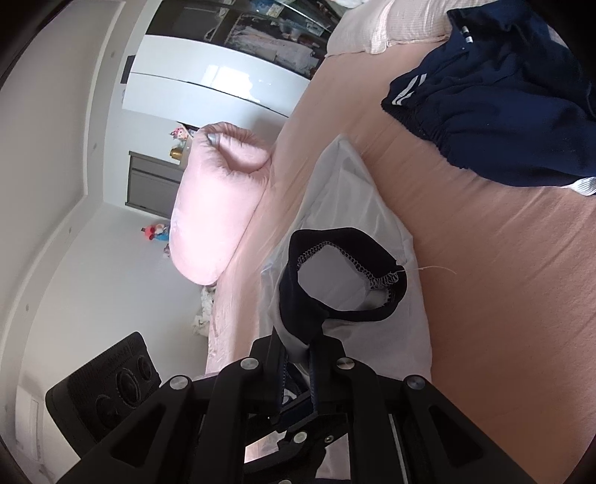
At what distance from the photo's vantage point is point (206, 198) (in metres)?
0.893

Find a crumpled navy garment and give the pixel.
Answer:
(502, 111)

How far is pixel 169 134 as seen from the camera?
177.8 cm

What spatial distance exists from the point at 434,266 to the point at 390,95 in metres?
0.267

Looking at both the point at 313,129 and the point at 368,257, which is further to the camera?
the point at 313,129

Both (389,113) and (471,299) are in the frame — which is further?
(389,113)

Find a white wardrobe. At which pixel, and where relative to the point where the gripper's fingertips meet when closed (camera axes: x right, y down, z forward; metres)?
[223,82], offset (-0.583, -1.382, 1.195)

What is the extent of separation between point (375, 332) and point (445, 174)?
0.516ft

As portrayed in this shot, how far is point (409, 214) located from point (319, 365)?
184 millimetres

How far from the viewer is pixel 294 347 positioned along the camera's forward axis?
97 mm

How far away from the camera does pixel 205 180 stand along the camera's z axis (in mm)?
844

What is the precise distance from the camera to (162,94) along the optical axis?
1.270 m

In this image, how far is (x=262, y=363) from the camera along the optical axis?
8.2 centimetres

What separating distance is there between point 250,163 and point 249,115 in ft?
3.309

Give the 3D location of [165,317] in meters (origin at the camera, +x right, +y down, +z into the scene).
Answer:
(-1.387, 0.620, 2.069)

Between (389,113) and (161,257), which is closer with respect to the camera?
(389,113)

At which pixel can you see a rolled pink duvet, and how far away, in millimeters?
(216,208), 921 millimeters

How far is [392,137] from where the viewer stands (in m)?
0.266

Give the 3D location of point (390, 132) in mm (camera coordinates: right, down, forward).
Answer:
(127, -176, 273)

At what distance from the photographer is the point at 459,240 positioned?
5.91 inches
